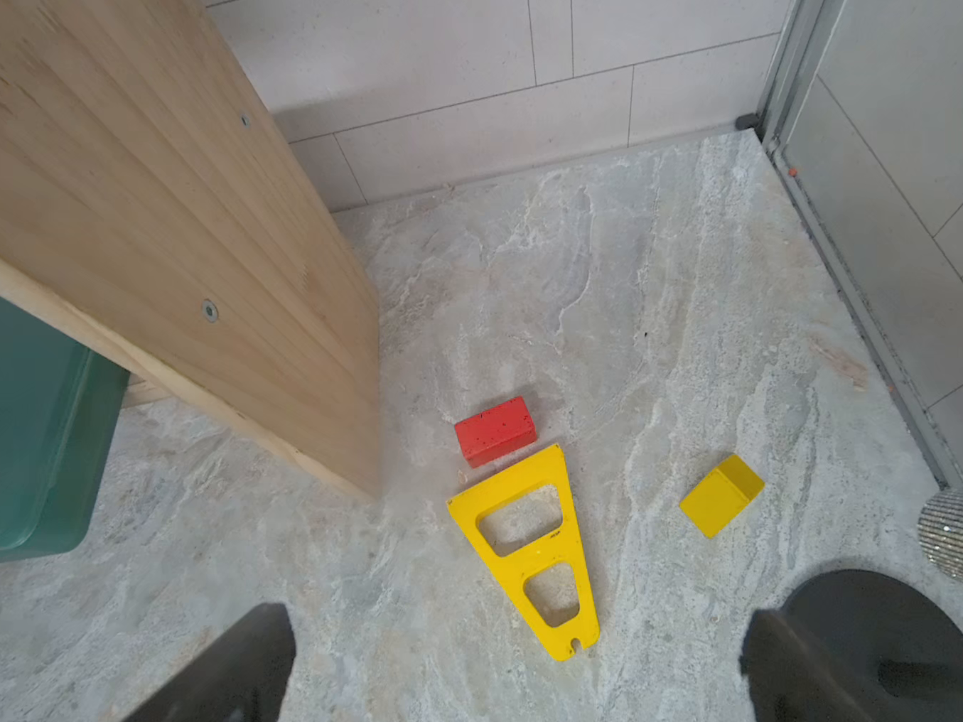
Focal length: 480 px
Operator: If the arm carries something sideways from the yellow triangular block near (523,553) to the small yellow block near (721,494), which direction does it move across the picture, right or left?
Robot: right
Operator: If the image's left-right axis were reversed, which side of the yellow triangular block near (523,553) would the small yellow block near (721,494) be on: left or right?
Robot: left
